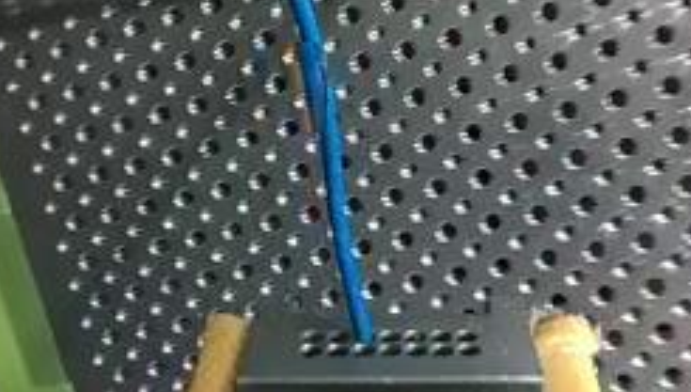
Is point [40, 88] in front of the black perforated block at [384, 376], as seen from the camera? Return JSON.

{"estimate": false}

Estimate the camera's range to point [322, 345]. Measure in mm. Return JSON.

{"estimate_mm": 116}

Which is the more distant of point [514, 365] and point [12, 353]? Return JSON.

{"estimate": "point [12, 353]"}

Quick sanity check: point [232, 300] more than 300 mm out from the camera? Return JSON.

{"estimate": true}

Could you estimate how far point [153, 9] is from the camera, in mm? Return JSON.

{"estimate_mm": 389}

What's the distance to point [466, 196] from the camera position, in mm? Return JSON.

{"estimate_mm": 363}

